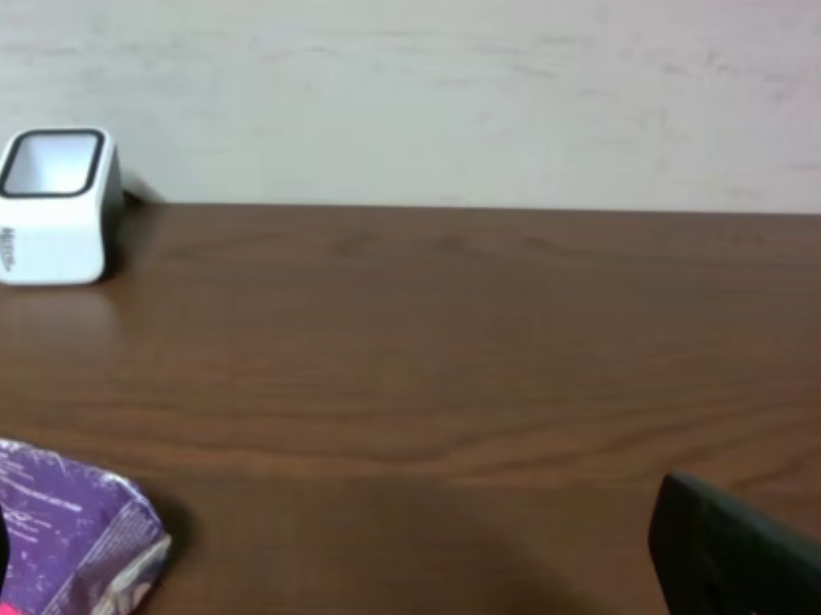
Does the purple packet appear on the left or right relative to the tool tip? Tell me briefly. My answer: left.
How much more must the gripper move forward for its fingers to be level with the purple packet? Tell me briefly. 3.7 inches in the pointing direction.
